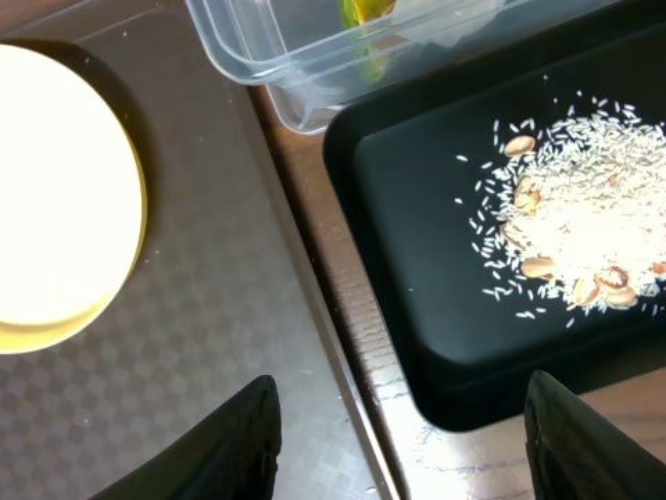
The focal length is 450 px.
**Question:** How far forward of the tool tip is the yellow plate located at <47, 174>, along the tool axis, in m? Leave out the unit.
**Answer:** 0.205

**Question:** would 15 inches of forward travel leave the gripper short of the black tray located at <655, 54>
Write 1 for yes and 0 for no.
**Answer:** 0

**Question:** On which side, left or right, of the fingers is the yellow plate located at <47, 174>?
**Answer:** left

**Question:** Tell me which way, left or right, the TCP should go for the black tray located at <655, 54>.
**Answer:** right

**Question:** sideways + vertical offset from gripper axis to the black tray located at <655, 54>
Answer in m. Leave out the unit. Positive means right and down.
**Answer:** (0.153, -0.066)

